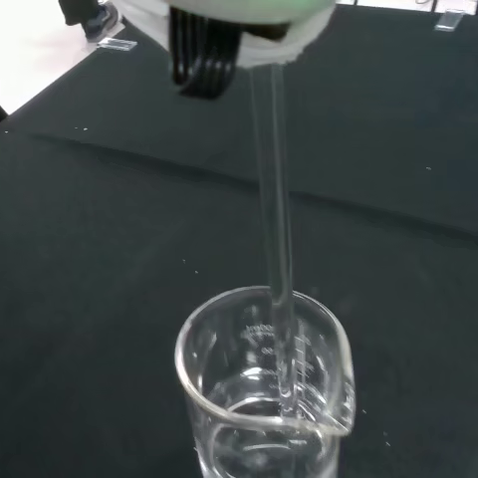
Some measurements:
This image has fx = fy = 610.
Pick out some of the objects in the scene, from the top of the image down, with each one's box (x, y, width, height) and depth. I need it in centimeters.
1. dark shoe: [83, 2, 36, 40]; 254.6 cm
2. clear glass beaker: [175, 287, 181, 191]; 28.4 cm

